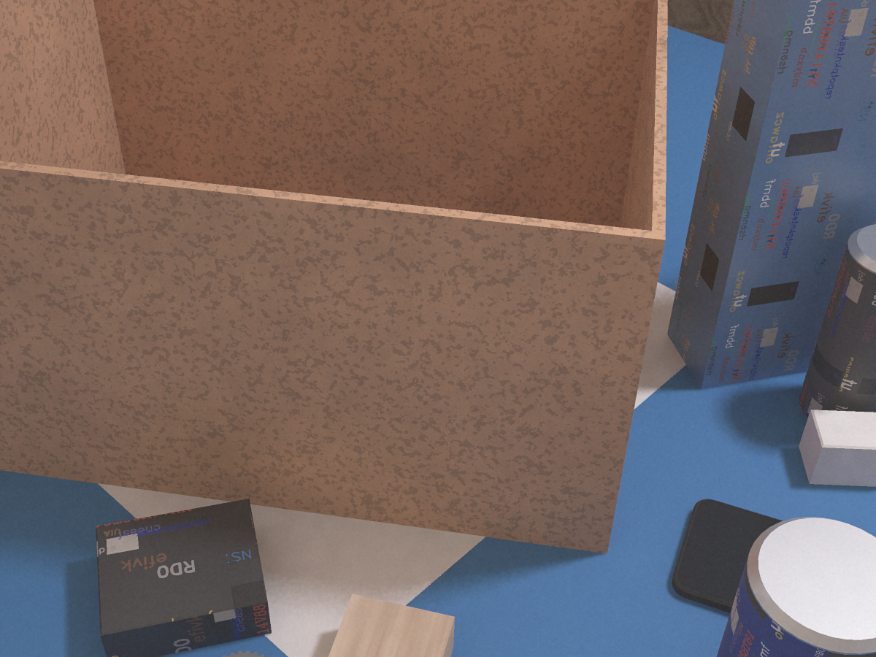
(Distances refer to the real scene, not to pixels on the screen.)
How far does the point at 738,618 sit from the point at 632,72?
39.8cm

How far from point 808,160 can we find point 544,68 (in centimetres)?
21.0

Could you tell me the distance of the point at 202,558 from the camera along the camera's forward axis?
23.71 inches

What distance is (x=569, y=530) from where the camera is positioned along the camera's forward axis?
639 millimetres

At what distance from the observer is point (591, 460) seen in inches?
23.63

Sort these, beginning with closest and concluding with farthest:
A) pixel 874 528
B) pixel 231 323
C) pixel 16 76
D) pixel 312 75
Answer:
pixel 231 323 → pixel 874 528 → pixel 16 76 → pixel 312 75

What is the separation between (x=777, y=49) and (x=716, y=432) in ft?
0.811

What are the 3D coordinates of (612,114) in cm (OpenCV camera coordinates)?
(12.2, -15.0, 79.6)

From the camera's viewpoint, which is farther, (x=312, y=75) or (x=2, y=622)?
(x=312, y=75)

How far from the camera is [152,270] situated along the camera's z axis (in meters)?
0.563

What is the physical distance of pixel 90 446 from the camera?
0.658 m

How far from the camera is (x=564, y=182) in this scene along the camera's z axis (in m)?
0.838

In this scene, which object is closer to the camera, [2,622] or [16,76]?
[2,622]

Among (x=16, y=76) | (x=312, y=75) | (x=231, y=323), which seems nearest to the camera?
(x=231, y=323)

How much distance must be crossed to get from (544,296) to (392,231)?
0.256 ft

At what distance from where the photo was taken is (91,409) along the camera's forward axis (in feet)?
2.089

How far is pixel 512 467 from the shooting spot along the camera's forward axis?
613 mm

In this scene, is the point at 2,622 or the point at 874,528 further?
the point at 874,528

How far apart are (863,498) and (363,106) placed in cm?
43.0

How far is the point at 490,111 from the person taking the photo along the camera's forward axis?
81.0 centimetres

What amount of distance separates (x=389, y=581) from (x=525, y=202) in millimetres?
339

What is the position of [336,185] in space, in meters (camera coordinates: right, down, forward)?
(-0.078, -0.109, 0.872)

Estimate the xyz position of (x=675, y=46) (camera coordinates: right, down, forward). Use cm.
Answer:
(23.6, -28.0, 113.0)
